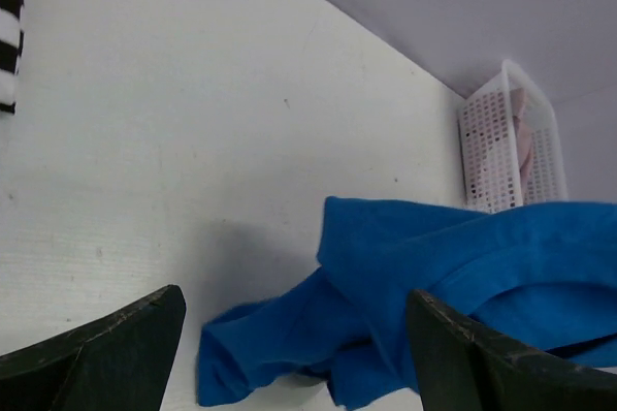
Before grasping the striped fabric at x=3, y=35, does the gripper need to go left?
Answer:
yes
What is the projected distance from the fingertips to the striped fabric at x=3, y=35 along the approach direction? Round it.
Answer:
18 cm
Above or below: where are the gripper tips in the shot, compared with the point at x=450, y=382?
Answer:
above
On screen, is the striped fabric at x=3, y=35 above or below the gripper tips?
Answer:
above
